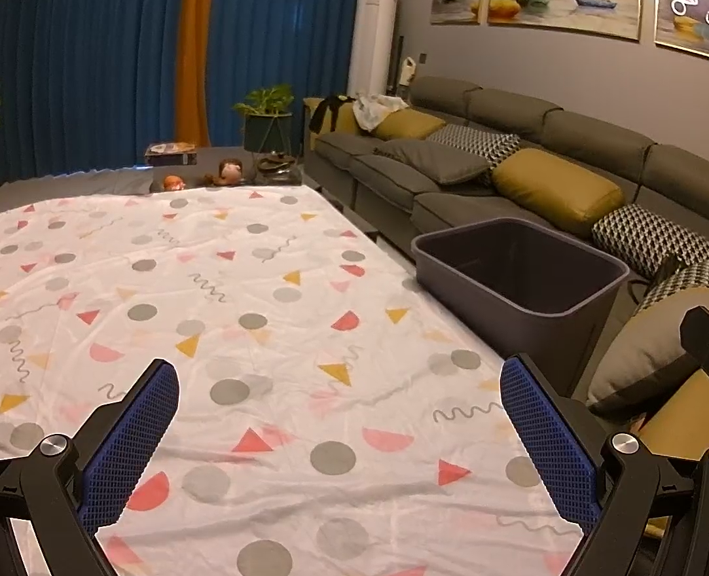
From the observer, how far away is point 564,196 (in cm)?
156.7

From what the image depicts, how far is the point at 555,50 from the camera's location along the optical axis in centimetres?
186.0

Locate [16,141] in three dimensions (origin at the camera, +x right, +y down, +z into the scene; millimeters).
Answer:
(-2774, -1130, 2224)

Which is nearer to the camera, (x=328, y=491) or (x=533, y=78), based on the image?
(x=328, y=491)

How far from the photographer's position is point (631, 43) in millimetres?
1416

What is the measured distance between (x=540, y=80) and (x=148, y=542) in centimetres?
266.1

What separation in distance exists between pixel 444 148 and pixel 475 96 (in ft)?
2.12

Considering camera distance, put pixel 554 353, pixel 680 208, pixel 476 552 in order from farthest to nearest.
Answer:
pixel 680 208 → pixel 554 353 → pixel 476 552

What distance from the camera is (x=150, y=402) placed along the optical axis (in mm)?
87

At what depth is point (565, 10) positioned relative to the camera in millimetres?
1694

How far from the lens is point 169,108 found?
2774 mm

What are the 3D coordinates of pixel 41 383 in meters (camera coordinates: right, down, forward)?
(-0.270, 0.091, 0.262)

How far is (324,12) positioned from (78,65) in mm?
2169

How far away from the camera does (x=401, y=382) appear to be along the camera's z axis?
1.146 ft

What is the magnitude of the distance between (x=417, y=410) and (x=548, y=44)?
98.13 inches

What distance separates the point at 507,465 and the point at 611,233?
1.47 metres

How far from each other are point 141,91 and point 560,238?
3.24 m

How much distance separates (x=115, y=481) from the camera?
0.218ft

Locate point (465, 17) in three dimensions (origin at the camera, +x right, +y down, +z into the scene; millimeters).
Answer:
(866, -2007, 2412)

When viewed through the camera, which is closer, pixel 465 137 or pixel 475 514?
pixel 475 514

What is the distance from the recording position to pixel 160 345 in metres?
0.34

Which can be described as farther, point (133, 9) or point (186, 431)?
point (133, 9)

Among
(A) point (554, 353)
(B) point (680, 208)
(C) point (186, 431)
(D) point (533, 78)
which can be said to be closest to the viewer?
(C) point (186, 431)
